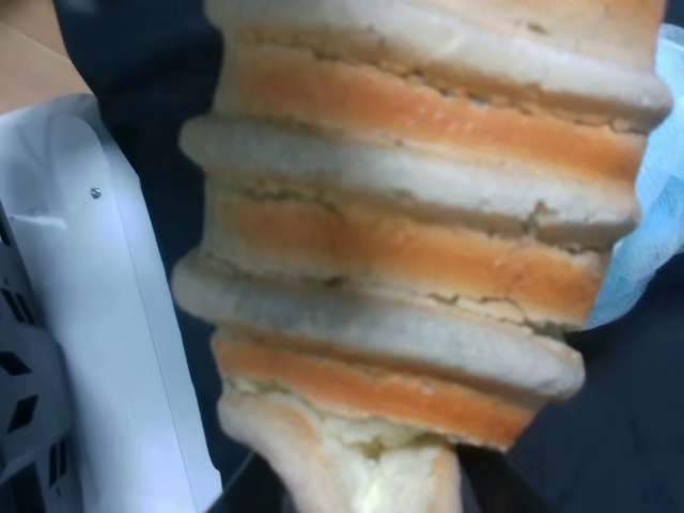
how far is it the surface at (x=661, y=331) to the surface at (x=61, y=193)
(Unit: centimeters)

around 45.2cm

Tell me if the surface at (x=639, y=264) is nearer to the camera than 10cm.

no

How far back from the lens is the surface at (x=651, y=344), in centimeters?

around 31.8cm

